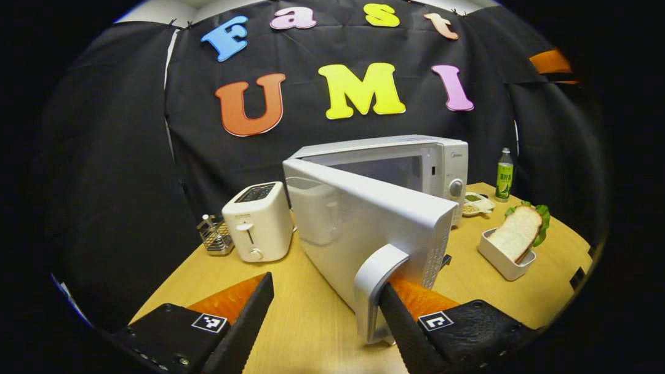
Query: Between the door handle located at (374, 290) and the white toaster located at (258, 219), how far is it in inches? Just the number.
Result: 12.5
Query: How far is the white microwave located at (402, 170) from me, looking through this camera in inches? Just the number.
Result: 19.5
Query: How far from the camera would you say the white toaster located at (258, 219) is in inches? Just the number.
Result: 14.7
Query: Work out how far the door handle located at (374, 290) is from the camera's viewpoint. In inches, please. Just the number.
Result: 4.4
